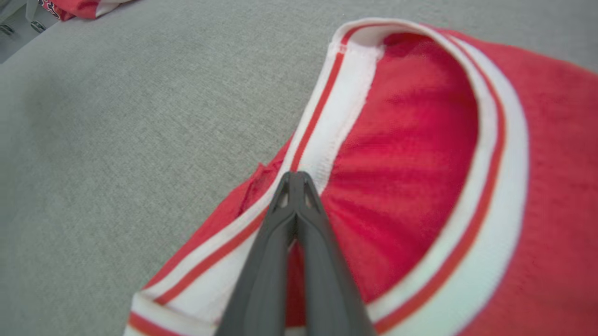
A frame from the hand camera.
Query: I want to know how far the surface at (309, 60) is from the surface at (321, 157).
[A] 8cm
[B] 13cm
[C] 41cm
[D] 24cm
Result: A
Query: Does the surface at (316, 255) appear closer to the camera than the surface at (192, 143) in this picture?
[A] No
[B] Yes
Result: B
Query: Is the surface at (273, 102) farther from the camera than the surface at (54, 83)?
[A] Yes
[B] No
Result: B
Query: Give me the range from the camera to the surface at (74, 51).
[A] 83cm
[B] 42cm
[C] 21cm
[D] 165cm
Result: C
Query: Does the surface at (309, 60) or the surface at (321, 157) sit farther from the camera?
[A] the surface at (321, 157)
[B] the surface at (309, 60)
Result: B
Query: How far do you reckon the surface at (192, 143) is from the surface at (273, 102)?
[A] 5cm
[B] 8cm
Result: A
